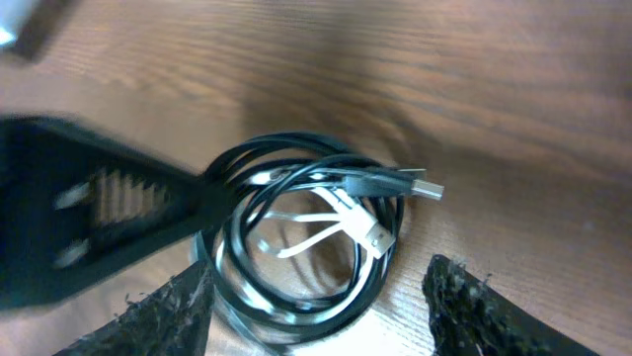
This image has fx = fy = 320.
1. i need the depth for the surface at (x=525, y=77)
~0.208 meters
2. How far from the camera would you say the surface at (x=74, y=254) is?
~0.109 meters
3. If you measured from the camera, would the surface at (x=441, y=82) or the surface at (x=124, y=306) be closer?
the surface at (x=441, y=82)
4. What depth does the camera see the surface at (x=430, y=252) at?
~0.206 meters
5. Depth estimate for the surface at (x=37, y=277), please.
~0.101 meters
